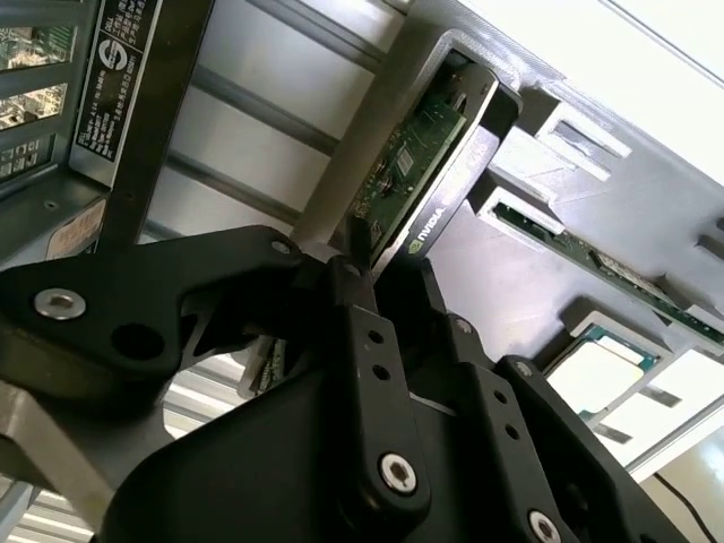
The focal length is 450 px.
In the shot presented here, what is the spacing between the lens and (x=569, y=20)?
16.9cm

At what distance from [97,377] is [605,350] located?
228 millimetres

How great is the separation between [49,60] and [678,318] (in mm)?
265

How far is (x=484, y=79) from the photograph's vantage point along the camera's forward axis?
120 mm

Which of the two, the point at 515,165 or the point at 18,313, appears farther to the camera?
the point at 515,165

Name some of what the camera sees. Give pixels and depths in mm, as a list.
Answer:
- memory stick (588, 255): 193 mm

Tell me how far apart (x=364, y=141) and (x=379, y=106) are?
1.5 cm

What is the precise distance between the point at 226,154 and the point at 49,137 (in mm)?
66

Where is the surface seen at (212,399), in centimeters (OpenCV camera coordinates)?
(-9.3, 8.1, 27.9)

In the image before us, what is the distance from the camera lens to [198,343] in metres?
0.10

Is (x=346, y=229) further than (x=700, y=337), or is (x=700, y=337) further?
(x=700, y=337)

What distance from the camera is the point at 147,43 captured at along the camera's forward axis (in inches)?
6.28

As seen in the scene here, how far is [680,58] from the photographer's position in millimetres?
176

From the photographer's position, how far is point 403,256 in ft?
0.46

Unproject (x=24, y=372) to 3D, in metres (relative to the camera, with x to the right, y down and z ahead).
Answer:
(-0.046, 0.014, 0.061)

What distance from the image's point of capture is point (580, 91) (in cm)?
18.0

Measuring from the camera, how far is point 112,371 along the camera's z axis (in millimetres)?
60
